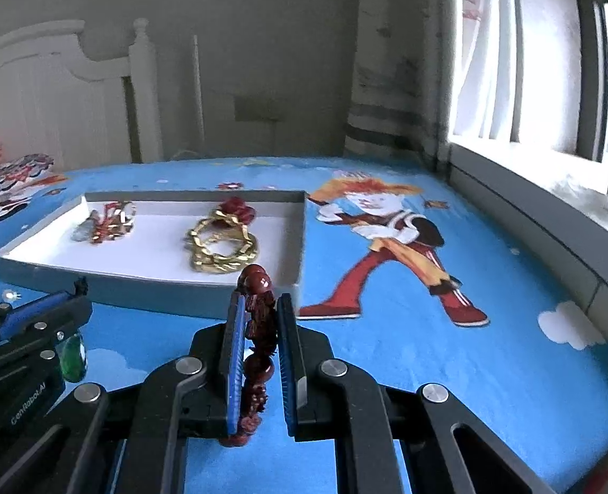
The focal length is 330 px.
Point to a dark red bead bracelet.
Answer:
(258,351)

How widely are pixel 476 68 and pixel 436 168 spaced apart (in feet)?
0.671

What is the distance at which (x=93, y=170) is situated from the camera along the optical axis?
55.4cm

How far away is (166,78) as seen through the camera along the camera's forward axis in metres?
0.916

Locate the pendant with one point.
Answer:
[72,354]

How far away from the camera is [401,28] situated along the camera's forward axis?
2.003 feet

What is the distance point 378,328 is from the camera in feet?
0.713

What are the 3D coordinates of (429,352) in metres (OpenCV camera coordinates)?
(0.084, 0.069, 0.196)

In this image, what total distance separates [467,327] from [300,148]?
3.102 feet

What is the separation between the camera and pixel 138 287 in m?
0.207

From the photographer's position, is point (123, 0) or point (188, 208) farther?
point (123, 0)

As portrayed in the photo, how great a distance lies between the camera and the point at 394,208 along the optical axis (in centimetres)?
40.4

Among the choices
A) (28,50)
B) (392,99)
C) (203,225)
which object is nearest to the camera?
(203,225)

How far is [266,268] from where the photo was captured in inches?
10.81

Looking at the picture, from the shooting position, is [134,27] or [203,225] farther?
[134,27]

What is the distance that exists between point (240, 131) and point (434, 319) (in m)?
0.966

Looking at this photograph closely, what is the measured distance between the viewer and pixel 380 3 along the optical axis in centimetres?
60.8

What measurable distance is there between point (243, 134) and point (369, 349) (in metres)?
0.973

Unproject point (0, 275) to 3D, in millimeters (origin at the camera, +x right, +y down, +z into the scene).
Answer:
(-317, 39, 234)
